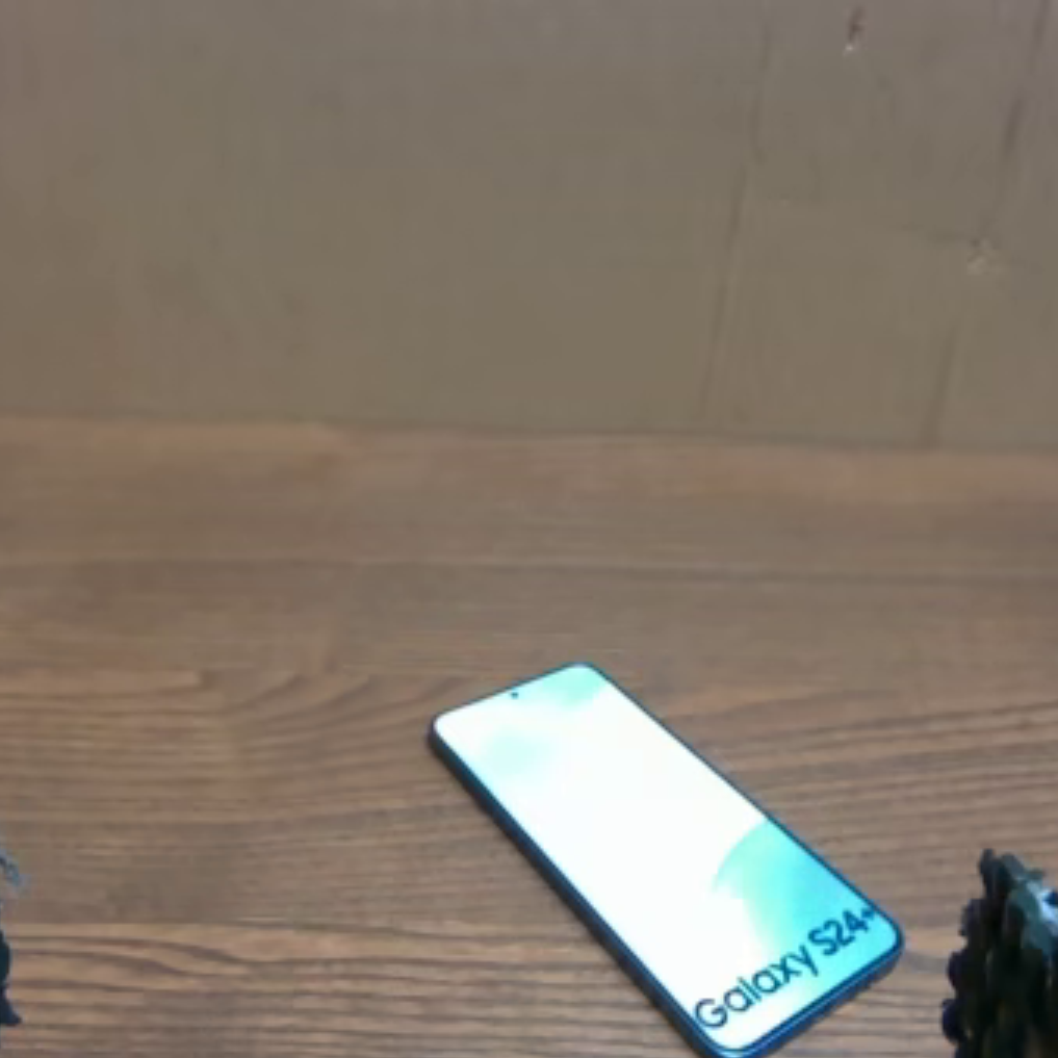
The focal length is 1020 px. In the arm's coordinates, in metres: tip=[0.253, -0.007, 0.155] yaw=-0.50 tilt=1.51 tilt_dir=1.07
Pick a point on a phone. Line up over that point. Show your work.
Phone: pixel (666, 859)
Where the gripper would land: below the image
Gap right in the image ≈ 0.064 m
Gap up in the image ≈ 0.163 m
Image right, in the arm's axes = (cos(yaw), sin(yaw)) = (cos(-0.50), sin(-0.50)) = (0.878, -0.479)
Image up, in the arm's axes = (-sin(yaw), cos(yaw)) = (0.479, 0.878)
Move = gap right · image right + gap up · image up = 0.064 · (0.878, -0.479) + 0.163 · (0.479, 0.878) = (0.134, 0.112) m
Goal = tip + move = (0.253, -0.007) + (0.134, 0.112) = (0.387, 0.105) m
Length of the move = √(0.134² + 0.112²) = 0.175 m
Lined up already (within 0.02 m)? 0.175 ≥ 0.02, so no
